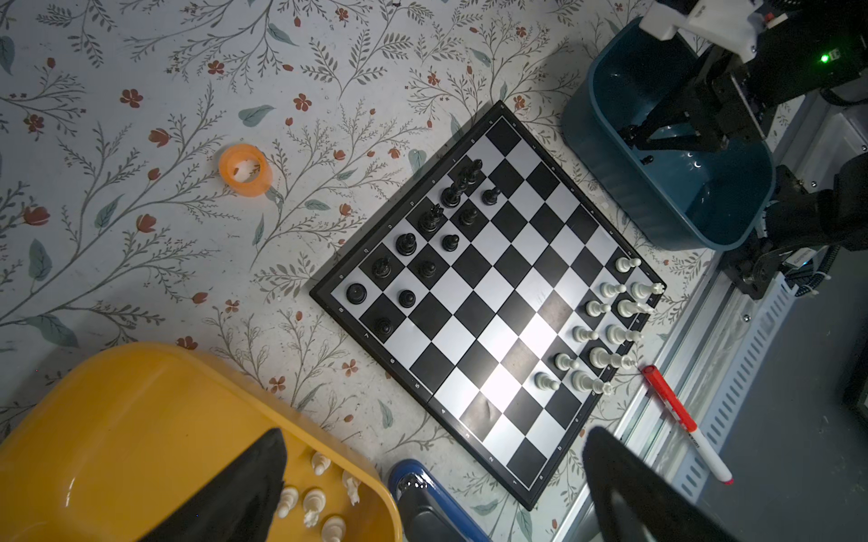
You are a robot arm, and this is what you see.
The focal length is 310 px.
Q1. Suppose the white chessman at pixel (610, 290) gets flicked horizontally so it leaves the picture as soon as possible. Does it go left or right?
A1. right

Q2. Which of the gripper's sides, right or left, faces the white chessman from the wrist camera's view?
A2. right

